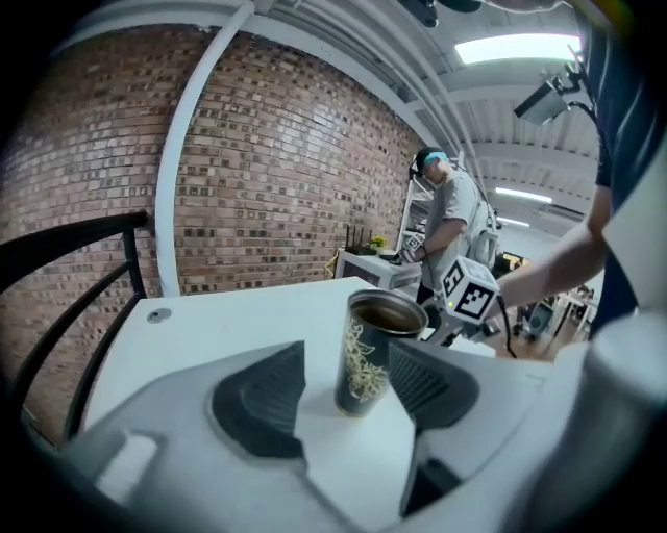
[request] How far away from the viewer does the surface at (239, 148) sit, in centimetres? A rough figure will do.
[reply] 69
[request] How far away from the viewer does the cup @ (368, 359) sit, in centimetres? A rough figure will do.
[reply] 12
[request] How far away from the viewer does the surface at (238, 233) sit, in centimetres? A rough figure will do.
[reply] 86
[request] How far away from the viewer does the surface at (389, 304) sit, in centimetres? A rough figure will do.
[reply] 15
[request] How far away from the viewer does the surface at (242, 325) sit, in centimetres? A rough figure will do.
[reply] 29
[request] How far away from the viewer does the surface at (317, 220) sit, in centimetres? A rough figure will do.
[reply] 115
